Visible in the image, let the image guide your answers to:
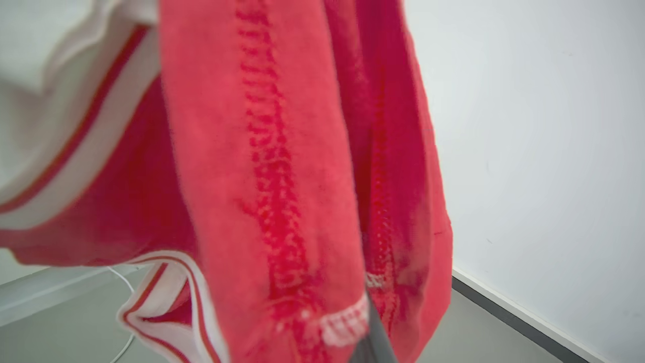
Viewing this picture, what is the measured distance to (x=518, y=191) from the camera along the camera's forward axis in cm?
42.9

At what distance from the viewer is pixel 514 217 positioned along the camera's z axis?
440mm

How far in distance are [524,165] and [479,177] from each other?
0.238 ft

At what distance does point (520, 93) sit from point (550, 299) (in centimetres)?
36.6

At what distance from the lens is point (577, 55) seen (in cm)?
34.0

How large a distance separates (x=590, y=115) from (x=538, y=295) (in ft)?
1.026

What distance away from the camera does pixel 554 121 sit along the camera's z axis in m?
0.378

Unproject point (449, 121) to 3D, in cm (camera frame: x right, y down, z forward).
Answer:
(25.2, -15.8, 48.3)

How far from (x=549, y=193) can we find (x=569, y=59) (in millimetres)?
211

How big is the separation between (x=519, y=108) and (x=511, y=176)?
4.65 inches

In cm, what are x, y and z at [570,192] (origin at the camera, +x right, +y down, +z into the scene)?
(40.2, -1.4, 37.8)

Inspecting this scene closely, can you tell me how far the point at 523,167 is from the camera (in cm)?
41.9

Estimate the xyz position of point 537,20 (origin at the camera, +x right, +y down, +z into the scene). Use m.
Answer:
(0.340, -0.285, 0.362)

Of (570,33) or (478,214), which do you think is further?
(478,214)

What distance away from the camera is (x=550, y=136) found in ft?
1.264

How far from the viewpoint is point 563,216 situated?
1.281 ft

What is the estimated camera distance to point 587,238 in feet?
1.216

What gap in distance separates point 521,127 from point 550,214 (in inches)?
6.18

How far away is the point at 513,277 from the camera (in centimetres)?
45.4
